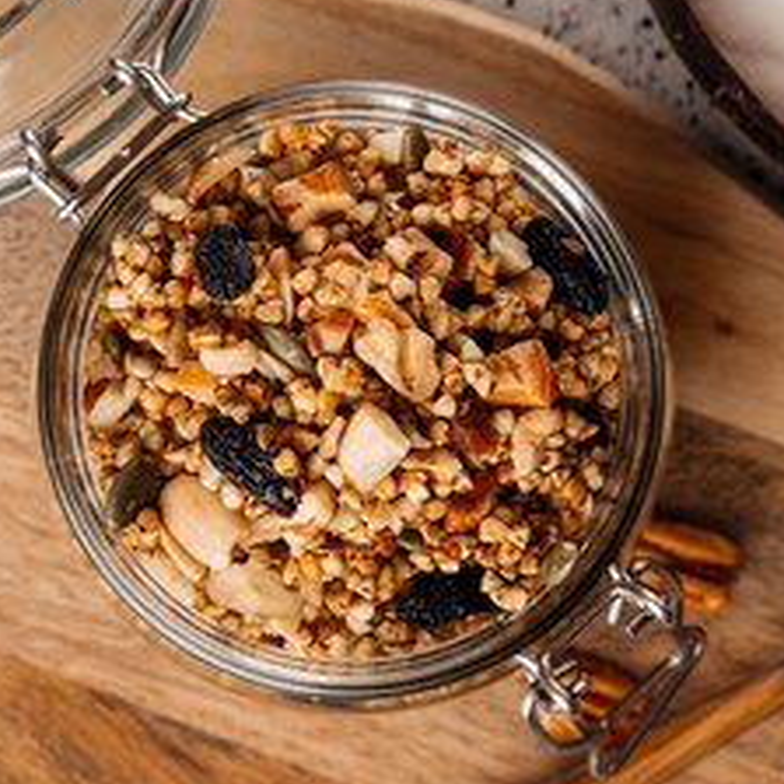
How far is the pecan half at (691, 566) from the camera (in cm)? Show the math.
Edge pixels: (652, 518), (726, 605)
Physical size ~ 2.2 cm
Apparent size = sqrt((726 - 652)**2 + (605 - 518)**2) = 114 px
Focal length ~ 3090 px
Depth = focal length * physical size / apparent size = 3090 * 2.2 / 114 = 59.6 cm
